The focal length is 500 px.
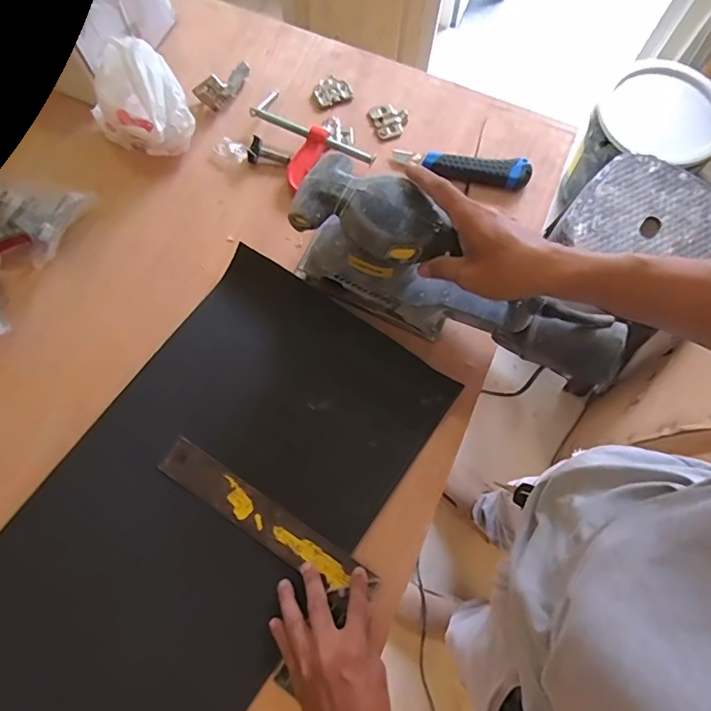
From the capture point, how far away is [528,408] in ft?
4.204

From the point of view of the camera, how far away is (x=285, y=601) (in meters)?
0.482

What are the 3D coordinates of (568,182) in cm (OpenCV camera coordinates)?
(61.1, -49.4, 143.0)

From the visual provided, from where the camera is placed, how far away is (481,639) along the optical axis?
560 millimetres

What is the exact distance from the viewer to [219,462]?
527mm

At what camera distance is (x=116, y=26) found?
59.7 cm

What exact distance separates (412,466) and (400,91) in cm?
48.8

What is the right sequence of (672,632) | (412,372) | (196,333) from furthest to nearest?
(196,333) → (412,372) → (672,632)

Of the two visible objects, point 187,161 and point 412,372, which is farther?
point 187,161

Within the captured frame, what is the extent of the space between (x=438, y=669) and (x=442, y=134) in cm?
106.5

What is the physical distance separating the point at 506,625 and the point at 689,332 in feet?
1.062

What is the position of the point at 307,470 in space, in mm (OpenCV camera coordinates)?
(-51, 122, 529)

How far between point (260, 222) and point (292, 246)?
0.051 meters

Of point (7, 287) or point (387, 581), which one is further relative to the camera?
point (7, 287)

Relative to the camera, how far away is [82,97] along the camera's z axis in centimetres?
64.9

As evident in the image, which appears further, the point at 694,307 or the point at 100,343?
the point at 100,343

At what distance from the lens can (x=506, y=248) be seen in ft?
1.286

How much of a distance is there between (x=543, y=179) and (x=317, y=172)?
1.109 feet

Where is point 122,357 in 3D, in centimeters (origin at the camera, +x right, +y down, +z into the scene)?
(-27.7, 0.2, 59.6)

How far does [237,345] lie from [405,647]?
2.851ft

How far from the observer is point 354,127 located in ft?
2.157

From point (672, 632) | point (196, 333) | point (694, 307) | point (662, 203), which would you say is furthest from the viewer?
point (662, 203)

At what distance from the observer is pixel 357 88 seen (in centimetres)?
67.2
